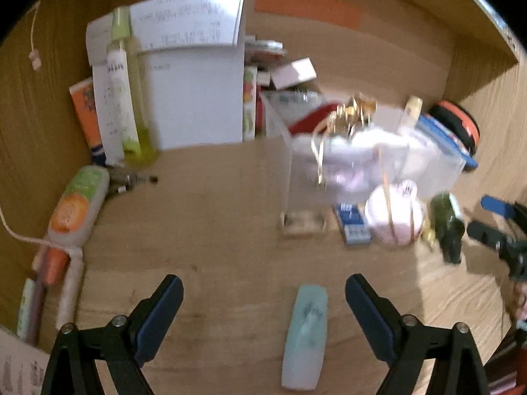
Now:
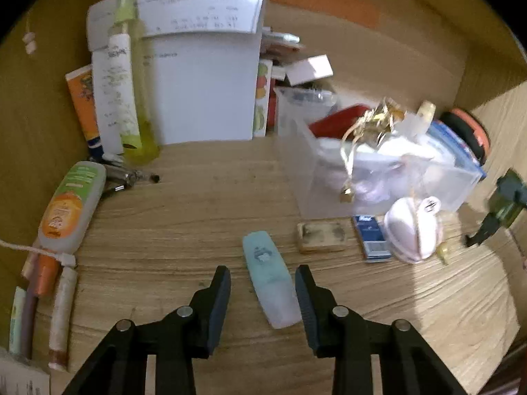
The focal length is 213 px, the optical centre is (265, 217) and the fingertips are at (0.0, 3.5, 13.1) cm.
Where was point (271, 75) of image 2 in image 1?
[257, 81]
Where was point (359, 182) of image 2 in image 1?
[338, 173]
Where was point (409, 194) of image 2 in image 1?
[384, 181]
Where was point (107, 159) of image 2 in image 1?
[110, 163]
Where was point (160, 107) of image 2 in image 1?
[157, 115]
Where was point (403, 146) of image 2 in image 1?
[377, 137]
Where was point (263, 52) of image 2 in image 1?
[247, 60]
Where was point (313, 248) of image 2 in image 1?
[295, 234]
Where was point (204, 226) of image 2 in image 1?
[197, 219]
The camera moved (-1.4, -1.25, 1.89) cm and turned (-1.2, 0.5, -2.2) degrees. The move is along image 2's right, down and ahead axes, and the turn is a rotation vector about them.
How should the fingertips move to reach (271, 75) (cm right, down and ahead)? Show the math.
In image 1: (257, 81)
Lens distortion: too large to triangulate
Depth ≈ 22.8 cm
Right of the camera ≈ 0.8 cm
Down from the camera ≈ -18.0 cm
From the fingertips = (right, down, depth) - fingertips = (0.8, -18.0, 22.8) - (0.0, 3.5, 13.1) = (0.8, -21.5, 9.7) cm
Would closing now pinch that exact spot? no
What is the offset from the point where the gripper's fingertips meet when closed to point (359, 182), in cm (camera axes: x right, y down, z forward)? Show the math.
In image 1: (338, 173)
Lens distortion: too large to triangulate
Depth ≈ 15.6 cm
Right of the camera ≈ 7.5 cm
Down from the camera ≈ -2.8 cm
From the fingertips = (right, down, depth) - fingertips = (7.5, -2.8, 15.6) - (0.0, 3.5, 13.1) = (7.5, -6.3, 2.5) cm
Would closing now pinch that exact spot? no
